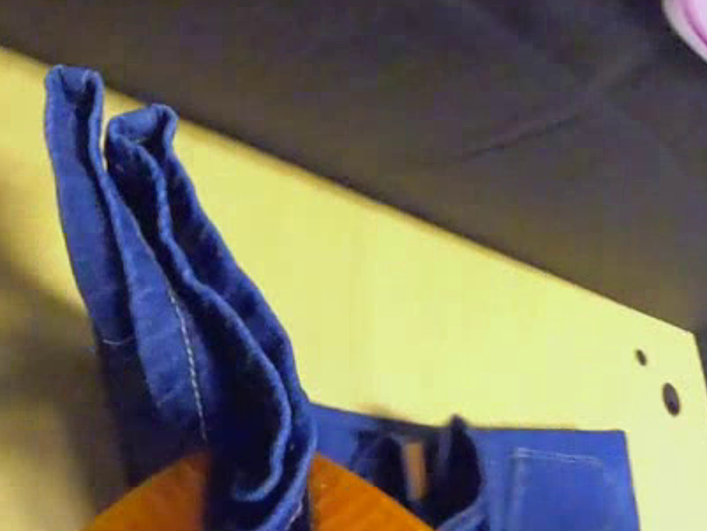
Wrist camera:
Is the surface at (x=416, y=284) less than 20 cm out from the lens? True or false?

False.

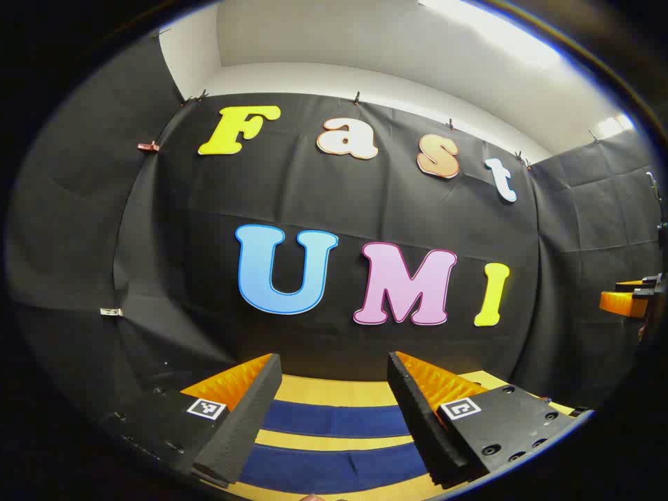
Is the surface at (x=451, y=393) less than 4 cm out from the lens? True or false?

False.

